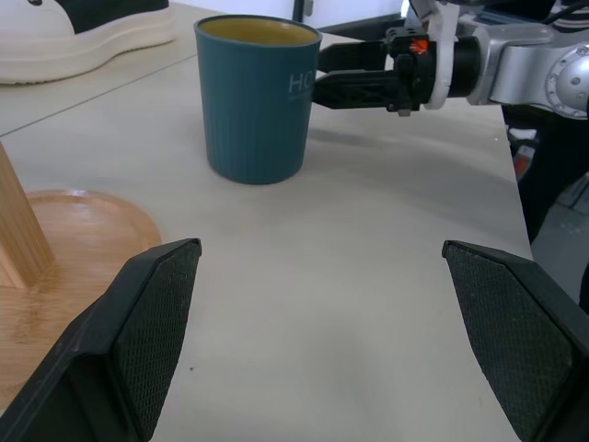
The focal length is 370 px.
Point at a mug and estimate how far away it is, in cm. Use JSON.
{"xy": [257, 97], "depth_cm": 22.5}
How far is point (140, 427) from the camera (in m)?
0.065
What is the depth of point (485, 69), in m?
0.280
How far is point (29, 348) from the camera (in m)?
0.157
